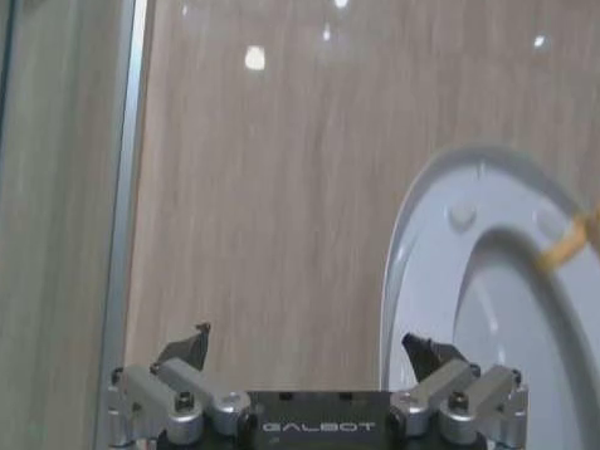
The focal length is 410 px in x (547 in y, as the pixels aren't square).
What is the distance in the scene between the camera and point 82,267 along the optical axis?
2.315 ft

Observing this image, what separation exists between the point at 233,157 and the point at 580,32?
81.3 centimetres

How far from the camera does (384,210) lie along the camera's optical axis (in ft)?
2.789

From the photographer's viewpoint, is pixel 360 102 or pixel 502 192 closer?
pixel 502 192

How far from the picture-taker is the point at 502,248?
0.603 metres

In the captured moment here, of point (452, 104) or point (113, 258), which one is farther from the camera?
point (452, 104)

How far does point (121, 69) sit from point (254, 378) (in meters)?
0.507

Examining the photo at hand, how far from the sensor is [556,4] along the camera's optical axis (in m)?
0.920

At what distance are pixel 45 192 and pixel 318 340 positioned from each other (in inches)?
20.60

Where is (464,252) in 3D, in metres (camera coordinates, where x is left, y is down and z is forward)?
(-0.225, 0.028, 0.564)

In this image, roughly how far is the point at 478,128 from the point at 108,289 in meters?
0.784

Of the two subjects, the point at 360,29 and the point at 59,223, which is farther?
the point at 360,29

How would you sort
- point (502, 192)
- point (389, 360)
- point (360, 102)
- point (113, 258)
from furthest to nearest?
point (360, 102) → point (113, 258) → point (502, 192) → point (389, 360)

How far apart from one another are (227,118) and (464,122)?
50.8 centimetres

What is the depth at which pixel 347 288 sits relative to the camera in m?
0.826

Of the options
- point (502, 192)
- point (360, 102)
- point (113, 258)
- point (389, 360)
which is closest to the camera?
point (389, 360)

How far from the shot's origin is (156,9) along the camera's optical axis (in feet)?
2.664

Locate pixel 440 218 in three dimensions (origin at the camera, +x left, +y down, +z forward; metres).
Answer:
(-0.196, -0.007, 0.577)

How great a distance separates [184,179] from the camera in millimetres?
796

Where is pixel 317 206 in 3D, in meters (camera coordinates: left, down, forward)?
(-0.033, -0.028, 0.831)

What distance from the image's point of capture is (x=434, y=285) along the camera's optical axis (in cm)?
54.5

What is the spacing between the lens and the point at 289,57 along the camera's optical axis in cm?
84.1

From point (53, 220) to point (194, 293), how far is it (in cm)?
25.7
